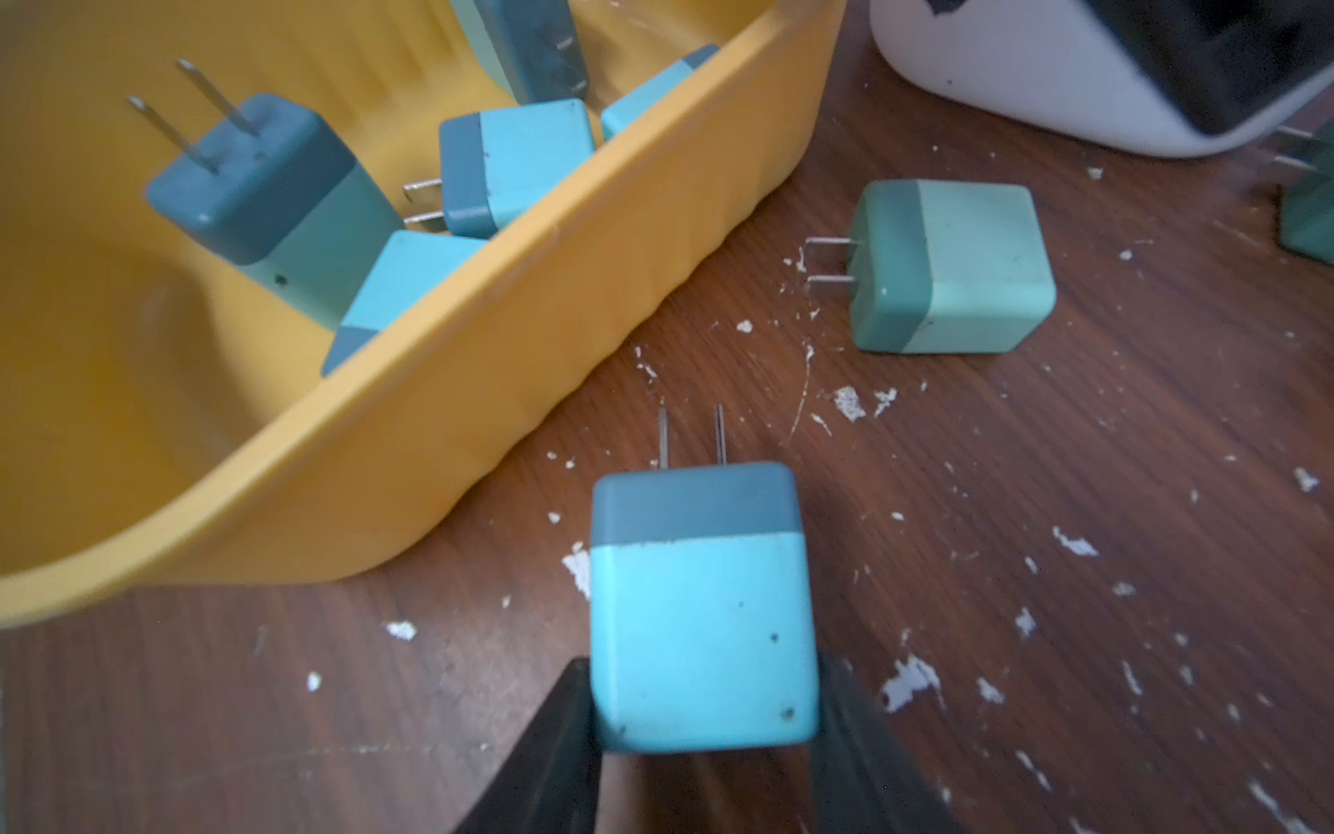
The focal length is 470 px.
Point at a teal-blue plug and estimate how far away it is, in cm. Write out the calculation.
Location: (701, 658)
Edge pixels: (591, 586), (807, 571)
Size in pixels = √((807 - 591)² + (586 - 571)²) = 217 px
True size ≈ 3.9 cm
Depth = focal length × true size / size in pixels = 470 × 3.9 / 217 = 8.4 cm
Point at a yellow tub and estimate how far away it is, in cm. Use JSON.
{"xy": [289, 508], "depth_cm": 8.4}
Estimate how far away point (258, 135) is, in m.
0.119
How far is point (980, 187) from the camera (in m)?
0.140
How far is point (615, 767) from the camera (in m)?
0.110
